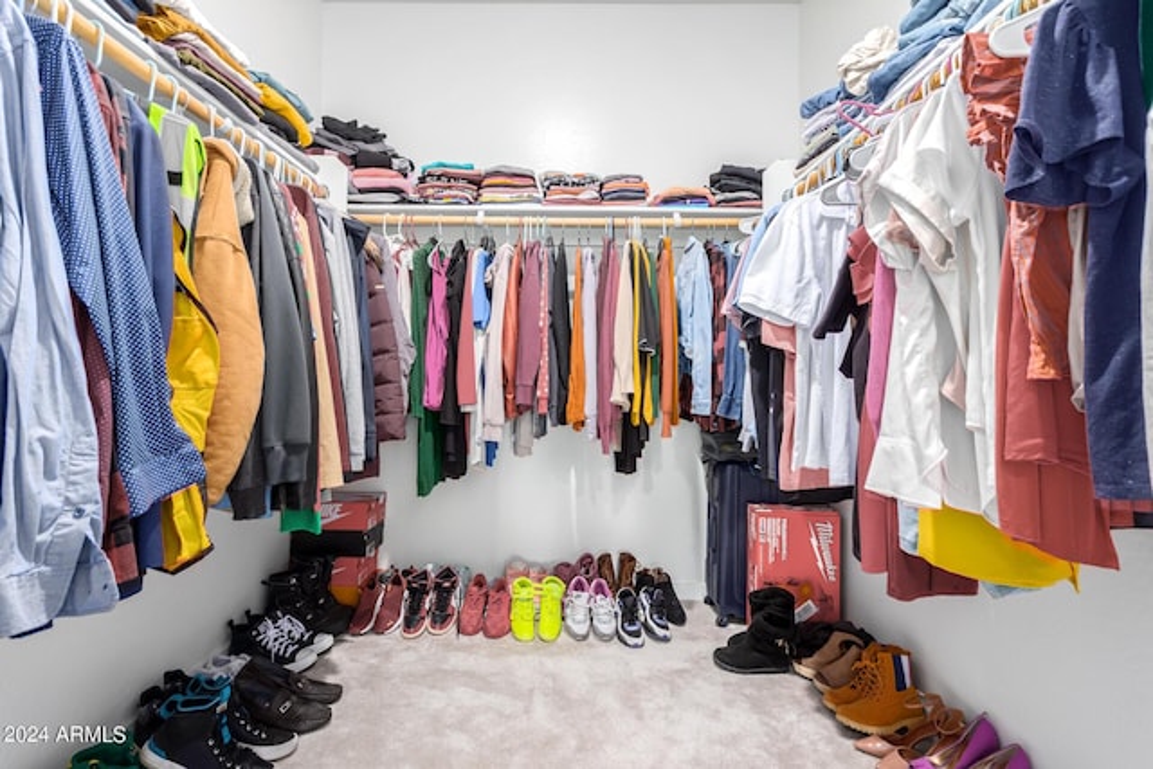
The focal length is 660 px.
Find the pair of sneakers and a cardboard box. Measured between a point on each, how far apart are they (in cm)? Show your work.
Pair of sneakers: at (429, 600), depth ≈ 264.1 cm
Cardboard box: at (797, 557), depth ≈ 253.9 cm
Difference across the image ≈ 145.2 cm
Depth difference = 264.1 - 253.9 = 10.2 cm
Total distance = sqrt(difference across the image^2 + depth difference^2) = sqrt(145.2^2 + 10.2^2) = 145.6 cm
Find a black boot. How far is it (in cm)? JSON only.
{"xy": [764, 640], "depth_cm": 229.2}
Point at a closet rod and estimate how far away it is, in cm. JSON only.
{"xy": [544, 220], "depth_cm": 284.4}
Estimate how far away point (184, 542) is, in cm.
129.2
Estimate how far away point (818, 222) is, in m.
1.883
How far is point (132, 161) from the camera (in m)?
1.342
